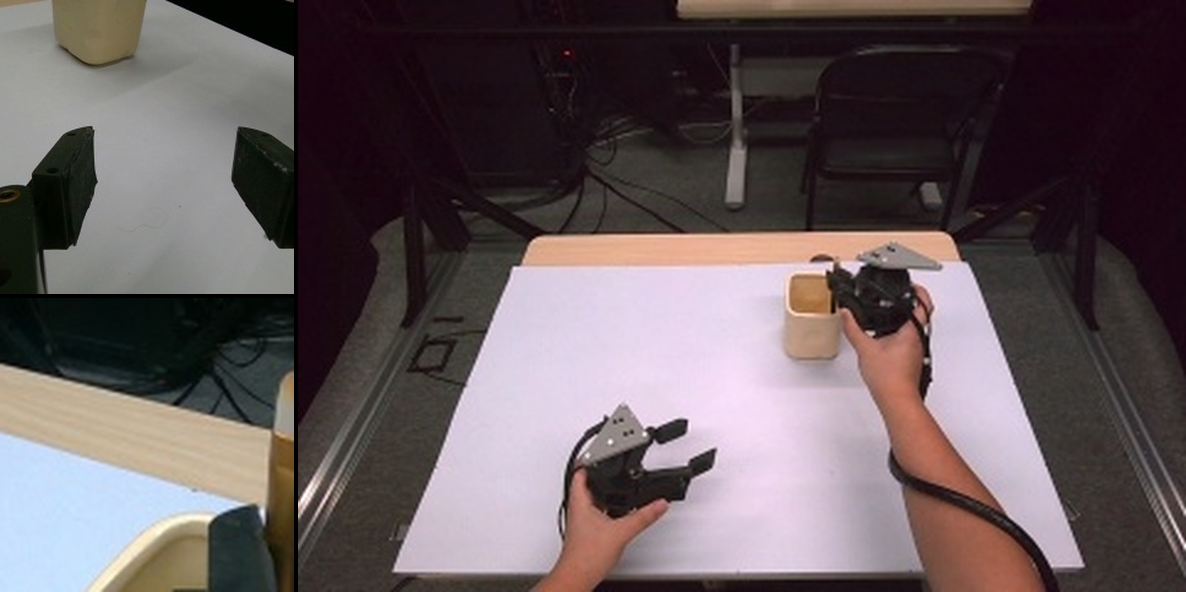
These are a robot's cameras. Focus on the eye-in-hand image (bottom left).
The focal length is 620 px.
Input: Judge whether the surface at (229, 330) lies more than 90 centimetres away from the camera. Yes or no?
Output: yes
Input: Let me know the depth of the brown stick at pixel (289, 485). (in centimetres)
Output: Looks like 9.3 centimetres.
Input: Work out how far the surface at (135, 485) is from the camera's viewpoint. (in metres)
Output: About 0.380 metres from the camera.
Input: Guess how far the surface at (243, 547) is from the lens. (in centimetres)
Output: 8.9 centimetres, roughly.
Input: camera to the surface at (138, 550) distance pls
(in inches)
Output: Its depth is about 6.7 inches.
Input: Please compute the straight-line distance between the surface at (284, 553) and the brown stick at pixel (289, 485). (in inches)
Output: Best guess: 0.4 inches.
